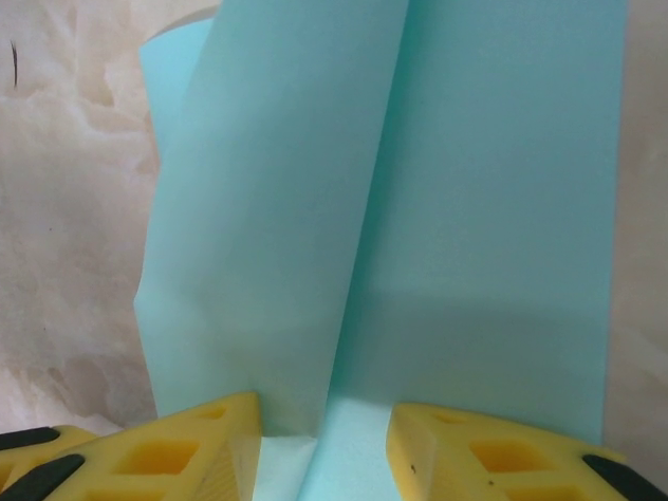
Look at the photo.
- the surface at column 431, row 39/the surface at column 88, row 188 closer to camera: The surface at column 431, row 39.
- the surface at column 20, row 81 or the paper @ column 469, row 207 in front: The paper @ column 469, row 207.
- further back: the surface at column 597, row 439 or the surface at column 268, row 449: The surface at column 268, row 449.
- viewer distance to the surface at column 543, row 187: 6 centimeters.
